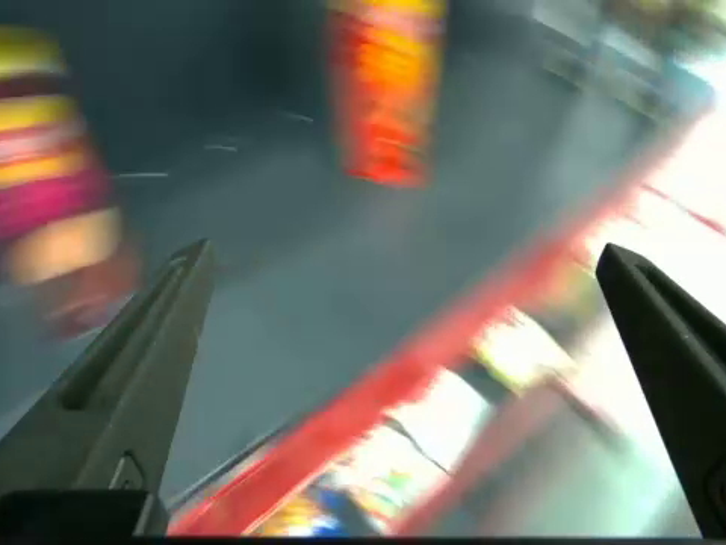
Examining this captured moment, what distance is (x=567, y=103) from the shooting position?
62.3 centimetres

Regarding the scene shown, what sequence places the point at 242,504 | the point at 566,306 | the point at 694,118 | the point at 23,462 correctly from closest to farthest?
the point at 23,462
the point at 242,504
the point at 694,118
the point at 566,306

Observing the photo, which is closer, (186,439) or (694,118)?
(186,439)

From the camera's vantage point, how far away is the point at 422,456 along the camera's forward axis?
0.714 m

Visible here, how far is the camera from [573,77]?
2.139 feet

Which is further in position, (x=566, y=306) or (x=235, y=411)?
(x=566, y=306)

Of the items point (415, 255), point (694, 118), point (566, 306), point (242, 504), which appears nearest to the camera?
point (242, 504)

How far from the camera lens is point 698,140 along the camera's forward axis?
0.578 meters

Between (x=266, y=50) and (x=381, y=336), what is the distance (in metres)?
0.318

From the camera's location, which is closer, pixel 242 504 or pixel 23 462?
pixel 23 462

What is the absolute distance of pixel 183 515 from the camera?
284mm

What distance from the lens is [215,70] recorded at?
0.474 metres

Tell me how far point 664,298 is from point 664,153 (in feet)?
1.759

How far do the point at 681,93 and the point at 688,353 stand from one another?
0.670 meters

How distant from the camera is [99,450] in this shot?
0.236 ft

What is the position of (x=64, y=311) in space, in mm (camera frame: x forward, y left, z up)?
(364, 218, -28)

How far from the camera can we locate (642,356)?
106 mm

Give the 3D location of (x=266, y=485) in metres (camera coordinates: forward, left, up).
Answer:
(0.306, 0.060, -0.132)

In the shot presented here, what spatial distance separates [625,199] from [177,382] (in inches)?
20.45

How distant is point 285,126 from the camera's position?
56.1 cm

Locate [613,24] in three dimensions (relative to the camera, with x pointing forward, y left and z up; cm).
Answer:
(60.7, -31.0, 30.6)

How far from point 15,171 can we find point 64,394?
0.272 m

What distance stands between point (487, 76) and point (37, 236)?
23.05 inches
